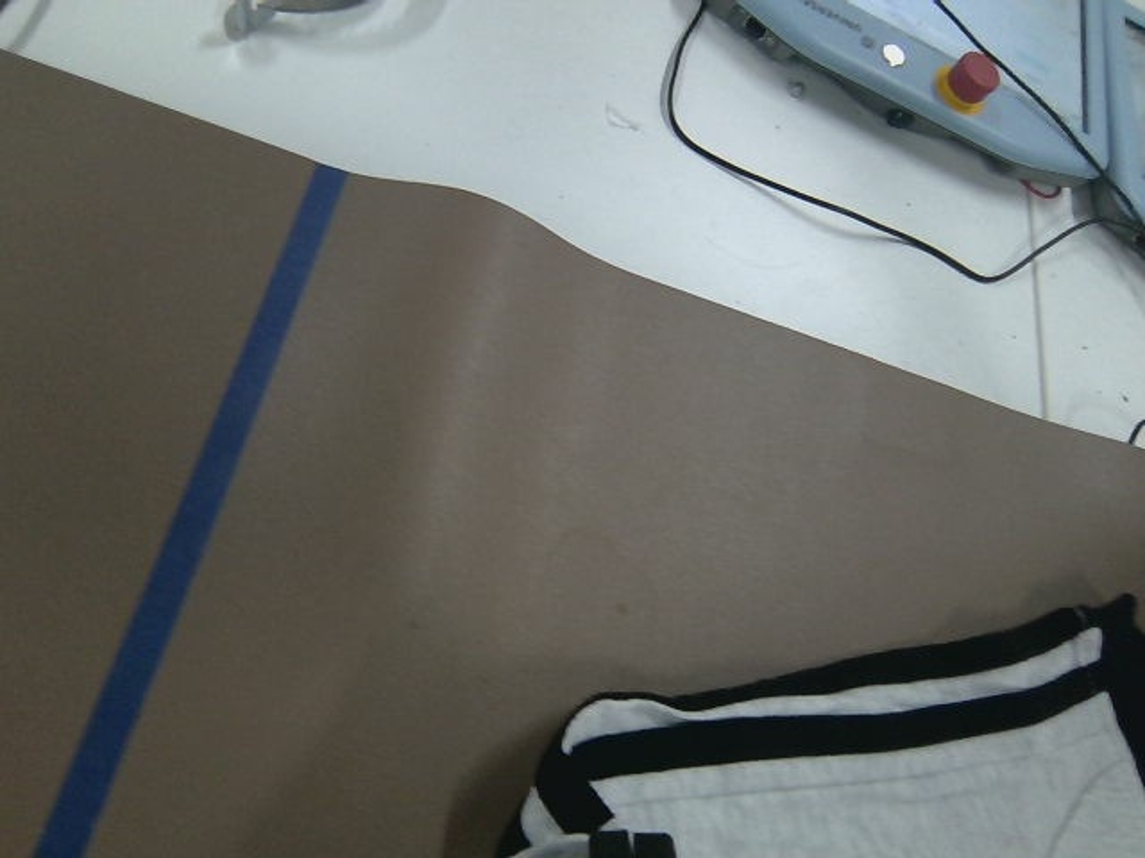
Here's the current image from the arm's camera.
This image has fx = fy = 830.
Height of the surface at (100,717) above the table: 0 centimeters
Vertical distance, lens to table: 23 centimeters
